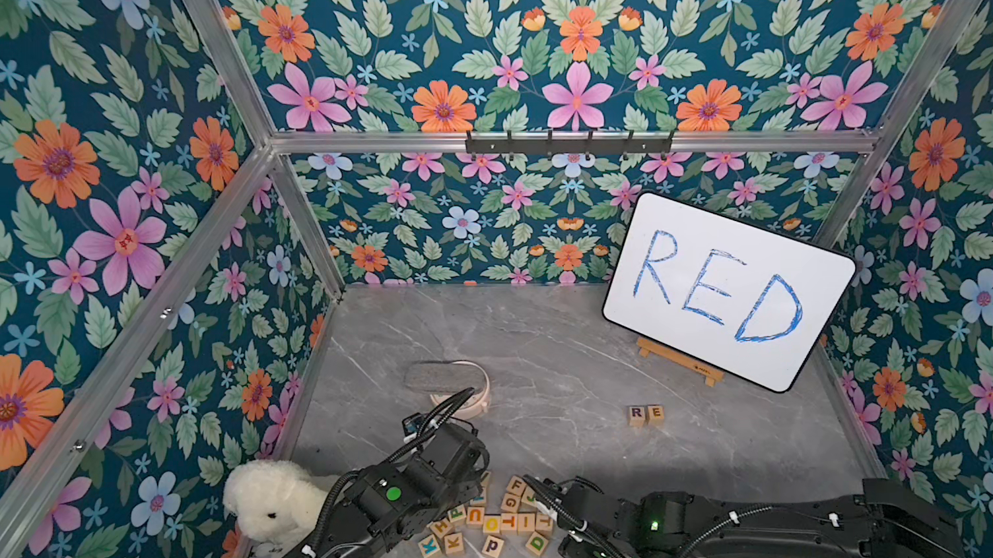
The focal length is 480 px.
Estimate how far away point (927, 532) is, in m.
0.47
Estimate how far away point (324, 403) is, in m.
1.02
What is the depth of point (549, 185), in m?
1.05
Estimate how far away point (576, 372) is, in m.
1.07
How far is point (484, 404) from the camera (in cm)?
97.8
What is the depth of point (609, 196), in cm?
107.3
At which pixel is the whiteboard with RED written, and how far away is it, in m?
(753, 304), 0.936 m
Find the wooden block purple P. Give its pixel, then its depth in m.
(492, 547), 0.810 m
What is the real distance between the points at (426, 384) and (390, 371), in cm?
14.3
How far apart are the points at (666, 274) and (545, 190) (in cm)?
32.1
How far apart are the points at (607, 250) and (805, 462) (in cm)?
62.4
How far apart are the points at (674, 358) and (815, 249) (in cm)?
33.6
